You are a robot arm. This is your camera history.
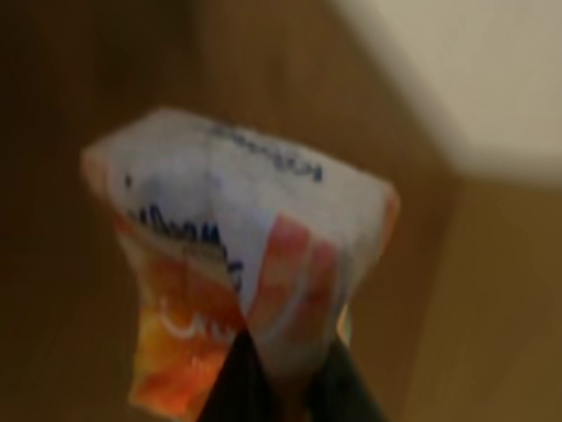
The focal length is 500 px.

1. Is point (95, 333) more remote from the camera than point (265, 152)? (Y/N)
Y
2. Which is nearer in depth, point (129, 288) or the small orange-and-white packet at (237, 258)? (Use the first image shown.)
The small orange-and-white packet at (237, 258)
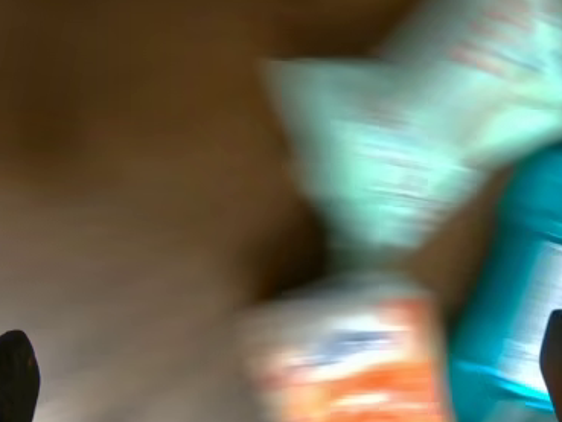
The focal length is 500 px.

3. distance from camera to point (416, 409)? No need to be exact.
~18 centimetres
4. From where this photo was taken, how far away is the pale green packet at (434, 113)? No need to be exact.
~17 centimetres
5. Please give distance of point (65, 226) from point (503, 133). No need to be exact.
~16 centimetres
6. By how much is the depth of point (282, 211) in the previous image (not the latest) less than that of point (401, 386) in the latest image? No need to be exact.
10 centimetres
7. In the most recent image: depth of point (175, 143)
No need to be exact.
~17 centimetres
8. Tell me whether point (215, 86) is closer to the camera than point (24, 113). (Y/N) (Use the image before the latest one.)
N
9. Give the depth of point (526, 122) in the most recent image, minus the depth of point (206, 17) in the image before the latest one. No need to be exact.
-5 centimetres
